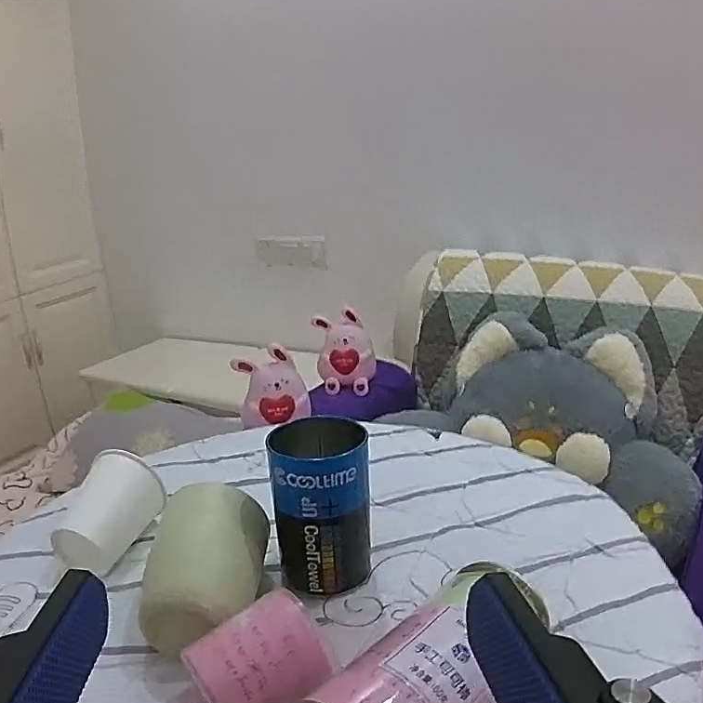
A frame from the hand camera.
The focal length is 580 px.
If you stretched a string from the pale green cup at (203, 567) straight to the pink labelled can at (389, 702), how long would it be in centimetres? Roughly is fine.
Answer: 15 cm
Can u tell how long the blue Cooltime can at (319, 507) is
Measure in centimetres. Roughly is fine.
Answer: 12 cm
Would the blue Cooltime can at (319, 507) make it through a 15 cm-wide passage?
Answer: Yes
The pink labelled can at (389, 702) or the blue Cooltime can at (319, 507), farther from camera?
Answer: The blue Cooltime can
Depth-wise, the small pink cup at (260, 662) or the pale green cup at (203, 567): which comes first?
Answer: The small pink cup
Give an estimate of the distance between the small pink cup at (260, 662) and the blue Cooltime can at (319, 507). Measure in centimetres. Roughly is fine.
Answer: 11 cm
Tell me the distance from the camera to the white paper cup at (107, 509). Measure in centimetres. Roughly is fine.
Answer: 43 cm
